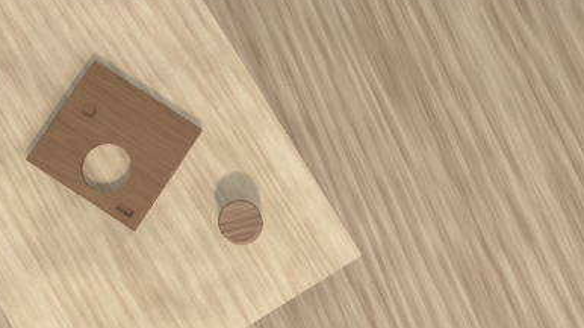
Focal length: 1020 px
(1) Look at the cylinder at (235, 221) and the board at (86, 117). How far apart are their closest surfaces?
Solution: 5.0 cm.
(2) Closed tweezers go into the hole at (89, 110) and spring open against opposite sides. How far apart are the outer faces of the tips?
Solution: 1.2 cm.
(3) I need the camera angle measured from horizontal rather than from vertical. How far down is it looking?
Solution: 83°.
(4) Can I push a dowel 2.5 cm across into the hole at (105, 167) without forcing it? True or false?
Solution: True.
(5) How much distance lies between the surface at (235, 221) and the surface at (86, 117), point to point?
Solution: 14.6 cm.
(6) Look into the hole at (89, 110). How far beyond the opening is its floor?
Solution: 0.3 cm.
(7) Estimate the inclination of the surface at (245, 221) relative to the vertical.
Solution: 90°.
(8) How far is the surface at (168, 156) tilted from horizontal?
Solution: 1°.
